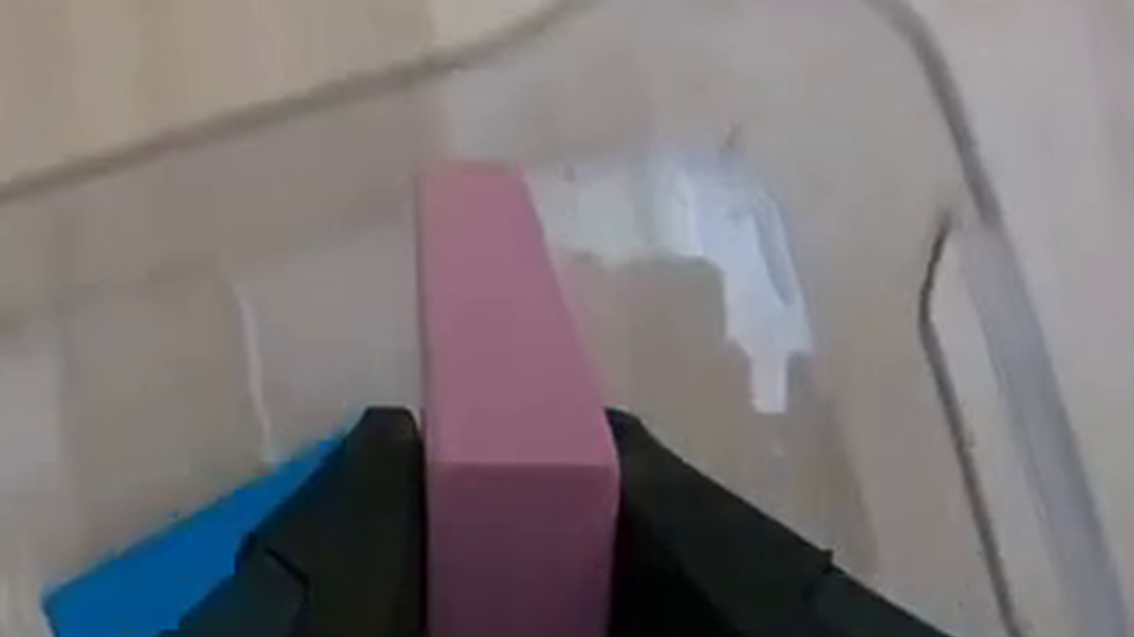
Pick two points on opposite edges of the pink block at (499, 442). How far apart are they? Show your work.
Actual size ≈ 1.5 cm
Edge pixels: (427, 444), (609, 440)
Size in the image = √((609 − 427)² + (444 − 440)²) = 182 px
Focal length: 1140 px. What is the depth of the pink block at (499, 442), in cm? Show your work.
Distance from the camera = focal length × actual size / size in the image = 1140 × 1.5 / 182 = 9.4 cm
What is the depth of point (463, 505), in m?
0.090
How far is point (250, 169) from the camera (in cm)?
27.9
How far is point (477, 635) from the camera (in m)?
0.090
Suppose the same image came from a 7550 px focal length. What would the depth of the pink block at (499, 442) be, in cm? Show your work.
Distance from the camera = focal length × actual size / size in the image = 7550 × 1.5 / 182 = 62.2 cm
